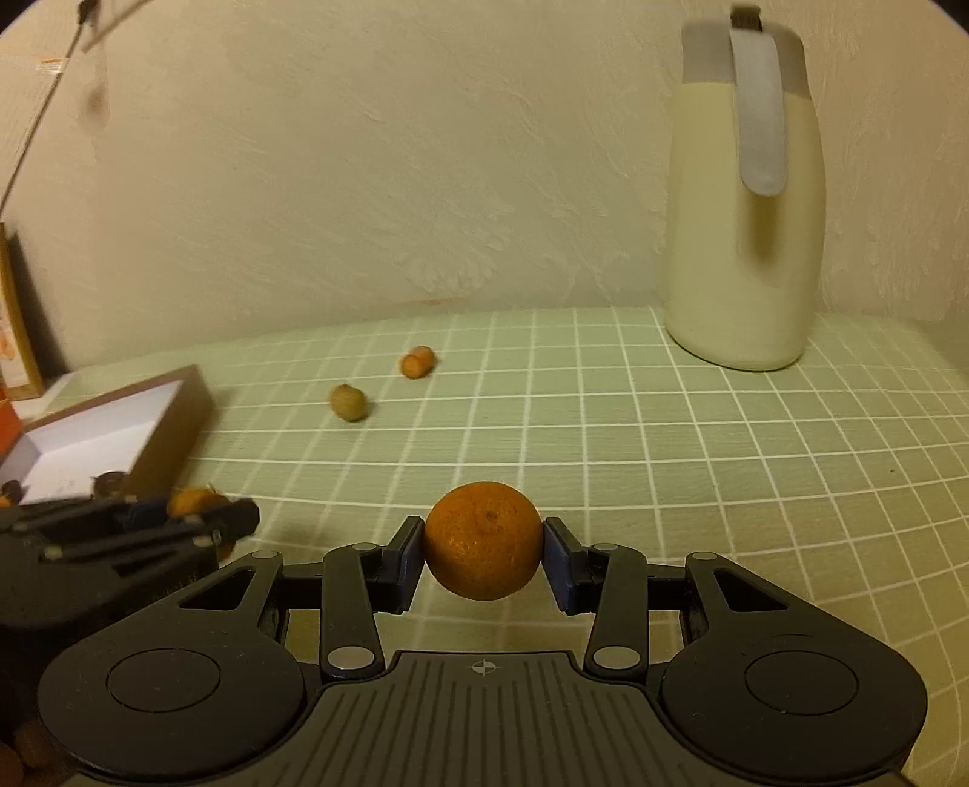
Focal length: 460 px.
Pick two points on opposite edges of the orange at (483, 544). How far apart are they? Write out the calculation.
Physical span ≈ 3.6 cm
Opposite edges: (483, 481), (483, 600)
Apparent span = 600 - 481 = 119 px
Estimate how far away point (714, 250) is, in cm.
27.0
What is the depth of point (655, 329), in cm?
37.3
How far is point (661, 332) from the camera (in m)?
0.367
